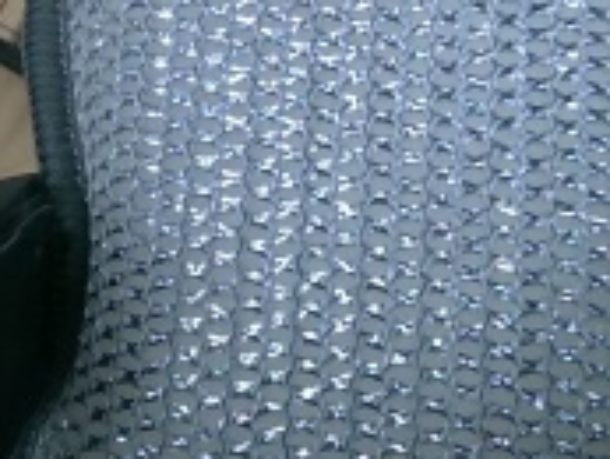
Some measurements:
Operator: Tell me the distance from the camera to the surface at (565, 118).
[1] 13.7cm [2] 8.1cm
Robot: [2]
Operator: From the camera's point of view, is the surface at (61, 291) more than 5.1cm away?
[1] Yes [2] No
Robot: [1]
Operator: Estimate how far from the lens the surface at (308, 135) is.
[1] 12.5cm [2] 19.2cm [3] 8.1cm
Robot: [3]
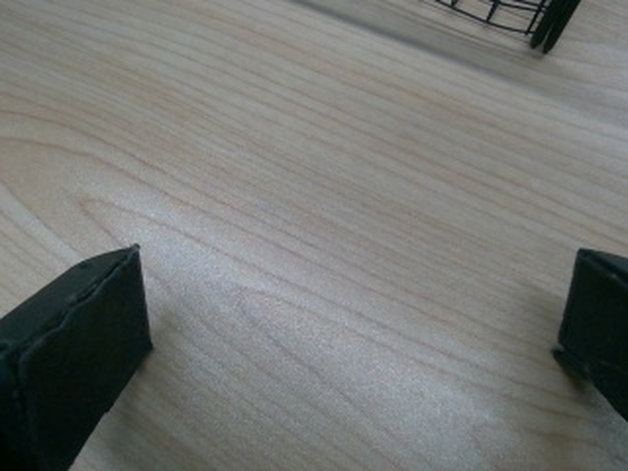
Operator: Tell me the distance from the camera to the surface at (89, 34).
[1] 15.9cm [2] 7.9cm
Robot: [1]
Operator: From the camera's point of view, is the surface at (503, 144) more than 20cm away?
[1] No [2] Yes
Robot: [1]
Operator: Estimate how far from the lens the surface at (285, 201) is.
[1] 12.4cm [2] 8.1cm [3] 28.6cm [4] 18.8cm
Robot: [1]
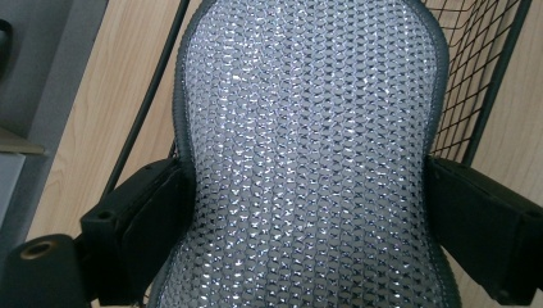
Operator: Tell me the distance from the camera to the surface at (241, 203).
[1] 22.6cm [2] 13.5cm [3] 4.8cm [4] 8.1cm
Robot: [4]
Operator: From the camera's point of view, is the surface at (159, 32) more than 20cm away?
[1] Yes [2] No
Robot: [1]
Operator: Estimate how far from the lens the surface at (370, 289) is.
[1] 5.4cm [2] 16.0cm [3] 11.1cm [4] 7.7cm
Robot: [4]
